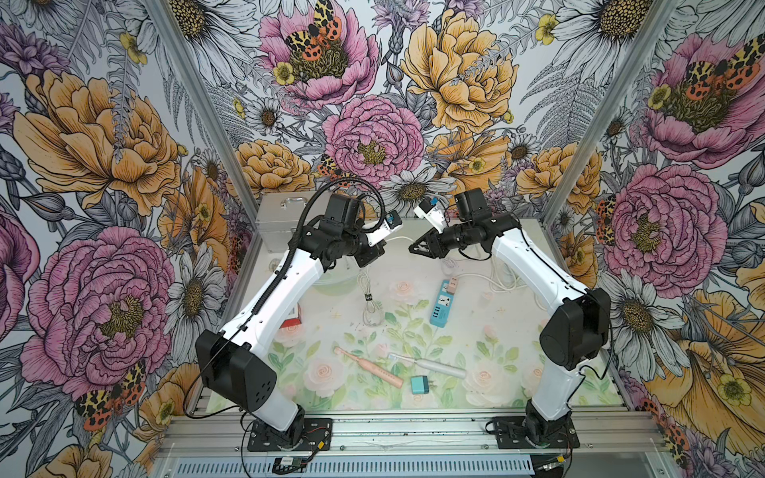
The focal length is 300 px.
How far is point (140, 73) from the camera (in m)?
0.68
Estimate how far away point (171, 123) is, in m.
0.78
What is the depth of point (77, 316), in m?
0.55
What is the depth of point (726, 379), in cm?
61.0
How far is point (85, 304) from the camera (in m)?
0.56
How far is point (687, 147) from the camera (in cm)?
68.3
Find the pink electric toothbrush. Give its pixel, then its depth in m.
(390, 377), 0.826 m
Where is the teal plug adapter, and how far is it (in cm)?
(420, 384), 81.3 cm
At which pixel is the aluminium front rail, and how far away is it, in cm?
(377, 435), 77.0 cm
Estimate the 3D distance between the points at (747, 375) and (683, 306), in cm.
16.4
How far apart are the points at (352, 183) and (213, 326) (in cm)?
67.1
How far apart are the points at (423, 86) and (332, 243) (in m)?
0.60
